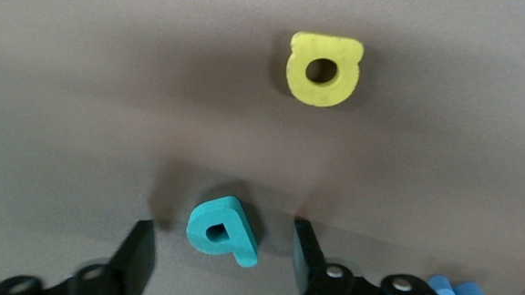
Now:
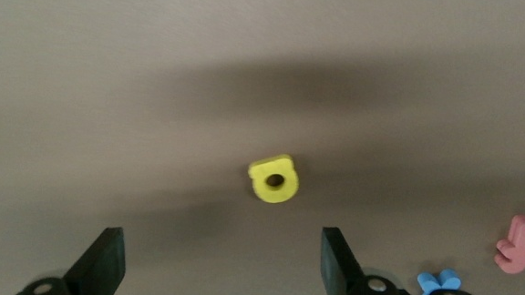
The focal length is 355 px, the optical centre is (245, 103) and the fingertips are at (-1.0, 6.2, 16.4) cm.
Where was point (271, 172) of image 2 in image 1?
[324, 54]
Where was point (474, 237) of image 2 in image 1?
out of view
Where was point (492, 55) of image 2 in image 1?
out of view
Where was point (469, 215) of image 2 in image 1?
out of view
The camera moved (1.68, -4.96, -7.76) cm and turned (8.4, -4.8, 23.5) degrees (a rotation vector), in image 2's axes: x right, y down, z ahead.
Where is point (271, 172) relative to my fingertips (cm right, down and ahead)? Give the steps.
Same point in image 1: (324, 54)
Lens distortion: small
With the camera's turn undone = (324, 54) rotated by (-8.4, 4.8, -23.5) degrees = (338, 71)
Disparity in y = 71 - 172 = -101 px
Pixels from centre = 71 - 103 = -32 px
Depth = (focal length · move down - pixels from centre · move ahead) / disparity = (355 · (-4.96) - (-32) · (-7.76)) / (-101) = (-1760.8 - 248.32) / (-101) = -2009.12 / (-101) = 19.9 cm
Right of the camera = (x - centre x) · depth / focal length = (271 - 245) · 19.9 / 355 = 1.5 cm
Down from the camera = (y - centre y) · depth / focal length = (172 - 103) · 19.9 / 355 = 3.9 cm
From the fingertips = (right, down, depth) - fingertips = (1.5, 3.9, 19.9) - (-1.0, 6.2, 16.4) = (2.5, -2.3, 3.5) cm
Between the fingers? no
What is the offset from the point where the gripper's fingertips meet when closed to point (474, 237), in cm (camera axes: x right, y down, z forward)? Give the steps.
Same point in image 1: out of view, so can't triangulate
Depth ≈ 20.7 cm
Right of the camera ≈ 13.6 cm
Down from the camera ≈ 7.9 cm
From the fingertips = (right, down, depth) - fingertips = (13.6, 7.9, 20.7) - (-1.0, 6.2, 16.4) = (14.6, 1.7, 4.3) cm
Between the fingers? no
